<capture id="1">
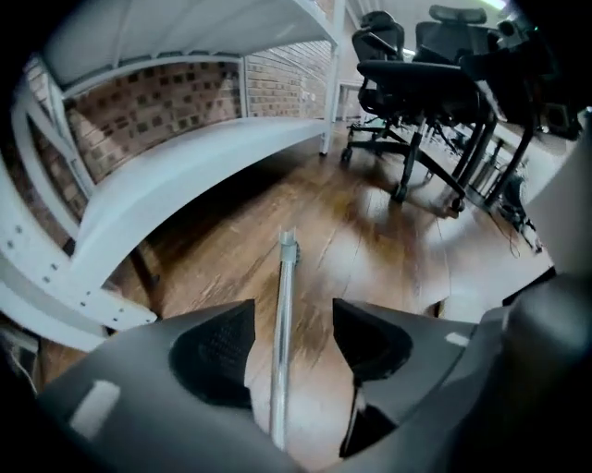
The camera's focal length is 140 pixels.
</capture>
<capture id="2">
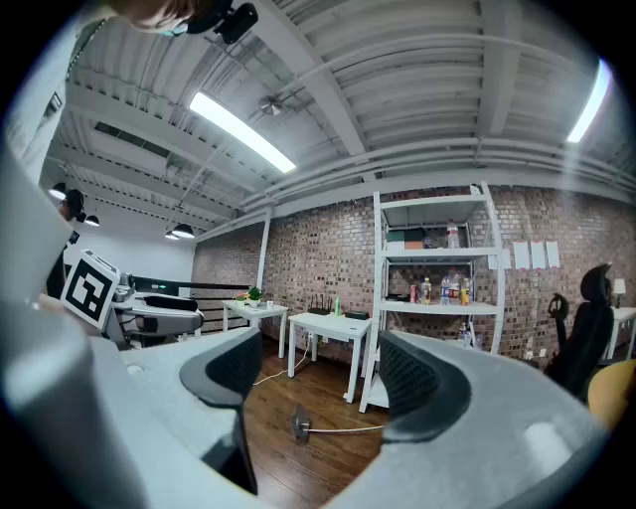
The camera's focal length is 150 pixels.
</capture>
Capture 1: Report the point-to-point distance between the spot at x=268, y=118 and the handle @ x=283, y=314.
Roughly 78.9 centimetres
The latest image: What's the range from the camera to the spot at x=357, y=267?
Roughly 189.1 centimetres
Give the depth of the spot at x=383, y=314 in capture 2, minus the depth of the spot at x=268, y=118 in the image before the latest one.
101.5 centimetres
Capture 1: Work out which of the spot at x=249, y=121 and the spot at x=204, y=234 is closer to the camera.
The spot at x=204, y=234
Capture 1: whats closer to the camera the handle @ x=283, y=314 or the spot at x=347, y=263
The handle @ x=283, y=314
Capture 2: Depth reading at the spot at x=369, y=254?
Roughly 184.0 centimetres
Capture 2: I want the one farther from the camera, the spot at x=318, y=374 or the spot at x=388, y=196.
The spot at x=388, y=196
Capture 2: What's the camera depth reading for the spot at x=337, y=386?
Roughly 135.4 centimetres
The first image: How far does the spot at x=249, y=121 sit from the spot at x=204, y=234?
Roughly 55.9 centimetres
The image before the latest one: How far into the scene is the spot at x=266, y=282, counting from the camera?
Roughly 24.7 centimetres
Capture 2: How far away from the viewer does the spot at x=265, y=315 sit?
Roughly 168.0 centimetres
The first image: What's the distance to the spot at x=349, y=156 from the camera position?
Roughly 65.9 centimetres
